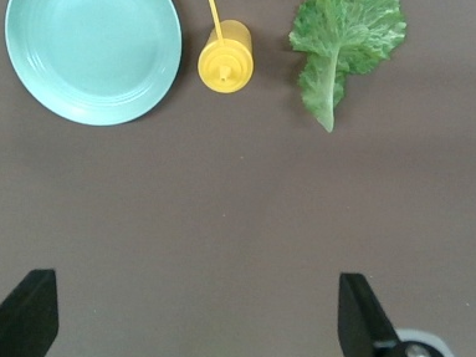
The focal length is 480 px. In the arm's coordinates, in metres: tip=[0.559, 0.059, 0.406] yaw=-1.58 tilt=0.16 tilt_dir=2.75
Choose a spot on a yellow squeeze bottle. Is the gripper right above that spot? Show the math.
Yellow squeeze bottle: pixel (226, 56)
Where the gripper would land: (241, 69)
Gap right in the picture ~ -0.007 m
Gap up in the picture ~ 0.038 m
Picture right, in the arm's axes = (cos(yaw), sin(yaw)) = (cos(-1.58), sin(-1.58)) = (-0.009, -1.000)
Picture up, in the arm's axes = (-sin(yaw), cos(yaw)) = (1.000, -0.009)
Move = gap right * picture right + gap up * picture up = -0.007 * (-0.009, -1.000) + 0.038 * (1.000, -0.009) = (0.038, 0.007) m
New position = tip + move = (0.559, 0.059) + (0.038, 0.007) = (0.597, 0.066) m
Length of the move = sqrt(0.038**2 + 0.007**2) = 0.039 m
Lined up (within 0.02 m)? 0.039 >= 0.02, so no
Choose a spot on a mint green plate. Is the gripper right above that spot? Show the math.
Mint green plate: pixel (91, 20)
Where the gripper would land: (241, 69)
Gap right in the picture ~ -0.171 m
Gap up in the picture ~ 0.058 m
Picture right, in the arm's axes = (cos(yaw), sin(yaw)) = (cos(-1.58), sin(-1.58)) = (-0.009, -1.000)
Picture up, in the arm's axes = (-sin(yaw), cos(yaw)) = (1.000, -0.009)
Move = gap right * picture right + gap up * picture up = -0.171 * (-0.009, -1.000) + 0.058 * (1.000, -0.009) = (0.060, 0.170) m
New position = tip + move = (0.559, 0.059) + (0.060, 0.170) = (0.619, 0.229) m
Length of the move = sqrt(0.060**2 + 0.170**2) = 0.180 m
Lined up (within 0.02 m)? 0.180 >= 0.02, so no
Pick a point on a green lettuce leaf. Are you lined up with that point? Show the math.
Green lettuce leaf: pixel (348, 26)
Where the gripper would land: (241, 69)
Gap right in the picture ~ 0.118 m
Gap up in the picture ~ 0.050 m
Picture right, in the arm's axes = (cos(yaw), sin(yaw)) = (cos(-1.58), sin(-1.58)) = (-0.009, -1.000)
Picture up, in the arm's axes = (-sin(yaw), cos(yaw)) = (1.000, -0.009)
Move = gap right * picture right + gap up * picture up = 0.118 * (-0.009, -1.000) + 0.050 * (1.000, -0.009) = (0.049, -0.118) m
New position = tip + move = (0.559, 0.059) + (0.049, -0.118) = (0.608, -0.059) m
Length of the move = sqrt(0.049**2 + (-0.118)**2) = 0.128 m
Lined up (within 0.02 m)? 0.128 >= 0.02, so no
